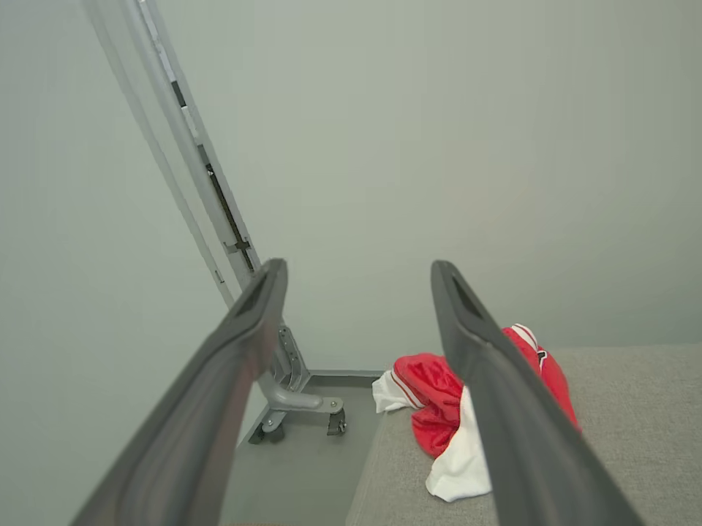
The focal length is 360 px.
Operator: depth of the surface at column 491, row 248
(in centimetres)
Robot: 70.8cm or so.
Operator: distance the surface at column 455, row 147 and the surface at column 31, row 31
(in centimetres)
Robot: About 75.2cm apart.
Operator: Nearer to camera: the surface at column 292, row 145, or the surface at column 455, row 147?
Robot: The surface at column 455, row 147 is the nearer one.
Operator: Checking: how far is the surface at column 107, row 131 from my camera right now? (in centimetres)
Robot: Estimated at 65.4cm.
Operator: Range to the surface at column 31, row 31? (in centimetres)
Robot: I'd estimate 54.6cm.
Operator: Give me the range from the camera to the surface at column 53, row 128. (in centimetres)
Robot: Maybe 57.0cm.
